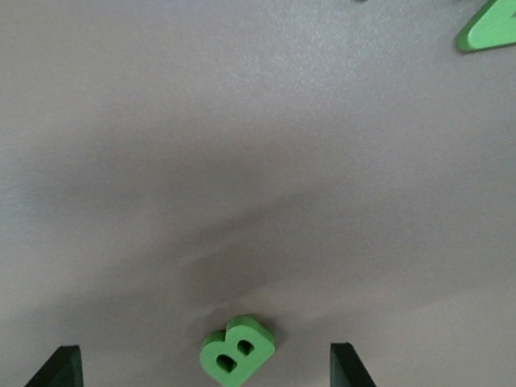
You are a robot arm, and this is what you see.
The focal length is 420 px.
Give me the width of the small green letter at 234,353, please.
Approximately 0.034 m
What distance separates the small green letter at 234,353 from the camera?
Approximately 0.192 m
